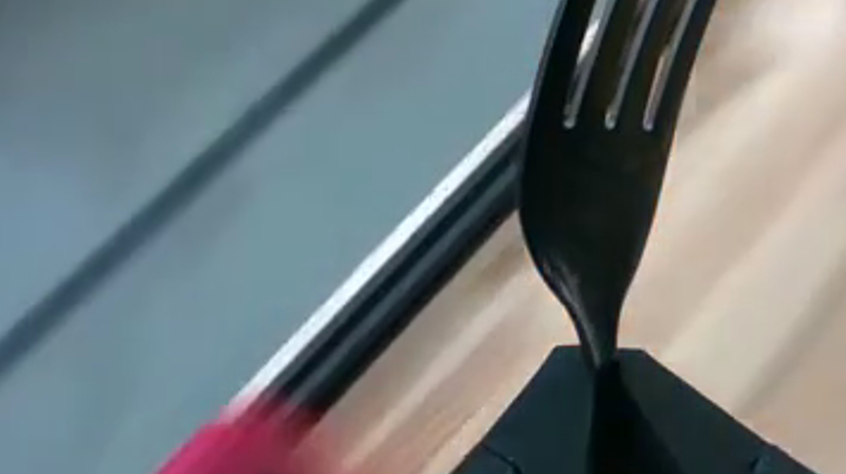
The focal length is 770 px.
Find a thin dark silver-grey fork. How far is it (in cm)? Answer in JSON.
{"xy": [611, 82], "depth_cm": 10.6}
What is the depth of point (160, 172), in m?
1.620
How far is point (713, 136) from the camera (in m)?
0.356
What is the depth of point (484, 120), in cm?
147.1
